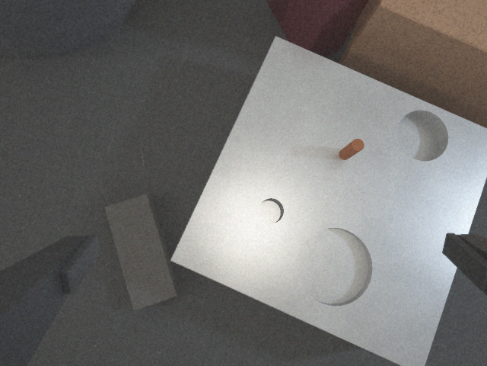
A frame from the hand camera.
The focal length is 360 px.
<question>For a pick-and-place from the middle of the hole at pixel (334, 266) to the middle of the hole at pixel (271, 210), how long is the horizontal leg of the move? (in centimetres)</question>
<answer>5.2cm</answer>
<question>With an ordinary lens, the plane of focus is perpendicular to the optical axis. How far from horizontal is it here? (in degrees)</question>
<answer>9°</answer>
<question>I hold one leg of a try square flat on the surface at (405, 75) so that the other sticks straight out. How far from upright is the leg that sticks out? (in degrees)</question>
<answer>90°</answer>
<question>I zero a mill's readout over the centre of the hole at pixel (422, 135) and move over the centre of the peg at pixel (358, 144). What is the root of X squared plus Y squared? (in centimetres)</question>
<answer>5.5cm</answer>
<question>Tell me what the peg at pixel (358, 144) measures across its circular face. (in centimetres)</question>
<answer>0.8cm</answer>
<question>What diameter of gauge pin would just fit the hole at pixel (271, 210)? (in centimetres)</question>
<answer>1.6cm</answer>
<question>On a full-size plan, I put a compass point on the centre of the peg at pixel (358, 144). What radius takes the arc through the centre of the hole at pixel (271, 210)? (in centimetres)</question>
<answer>6.1cm</answer>
